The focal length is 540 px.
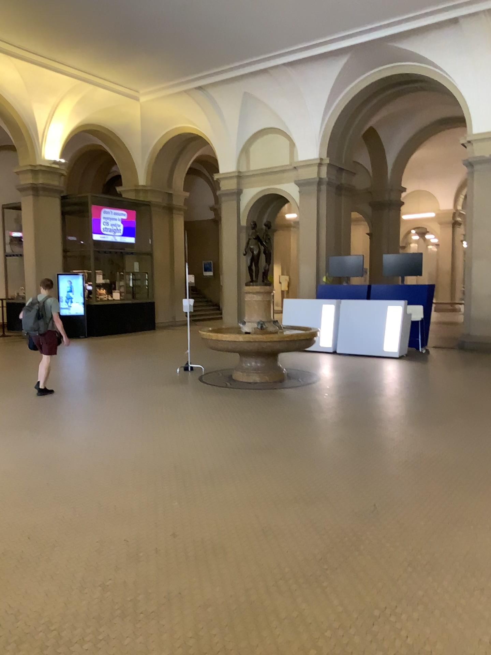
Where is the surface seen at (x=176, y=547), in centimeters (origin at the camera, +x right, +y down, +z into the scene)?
(-40, 134, 320)

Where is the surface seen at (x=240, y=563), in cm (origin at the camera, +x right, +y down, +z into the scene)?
(-2, 135, 303)

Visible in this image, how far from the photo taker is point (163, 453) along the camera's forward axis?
15.9 ft

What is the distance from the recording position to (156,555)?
10.2 feet

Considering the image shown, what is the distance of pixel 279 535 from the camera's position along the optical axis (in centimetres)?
336

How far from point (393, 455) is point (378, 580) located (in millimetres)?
1963

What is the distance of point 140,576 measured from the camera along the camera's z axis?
9.53ft

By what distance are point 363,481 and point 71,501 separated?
2168 millimetres

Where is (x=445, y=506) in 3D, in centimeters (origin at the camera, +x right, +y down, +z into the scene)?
(137, 127, 371)

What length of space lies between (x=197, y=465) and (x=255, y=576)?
5.63 feet

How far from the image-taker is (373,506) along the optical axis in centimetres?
374

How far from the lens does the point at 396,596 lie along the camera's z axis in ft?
8.86

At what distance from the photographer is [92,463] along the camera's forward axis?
15.0ft

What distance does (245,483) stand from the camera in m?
4.17

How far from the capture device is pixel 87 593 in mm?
2744
